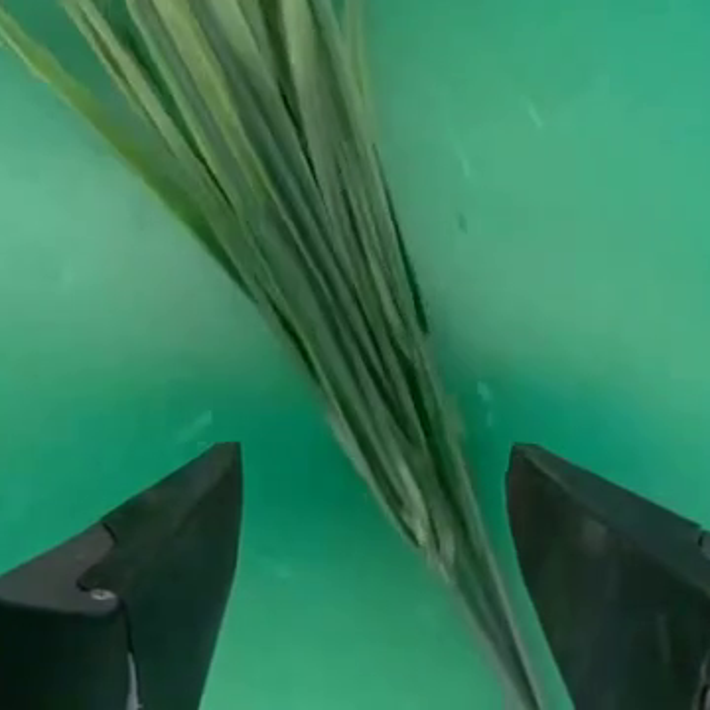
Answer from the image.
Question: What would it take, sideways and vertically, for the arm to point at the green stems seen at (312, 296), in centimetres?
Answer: Left by 0.7 cm, up by 2.7 cm

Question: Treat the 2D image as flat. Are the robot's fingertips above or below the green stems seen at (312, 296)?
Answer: Below

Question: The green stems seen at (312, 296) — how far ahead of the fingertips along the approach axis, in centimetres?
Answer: About 1.6 cm

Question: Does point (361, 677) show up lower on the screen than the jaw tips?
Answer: Yes

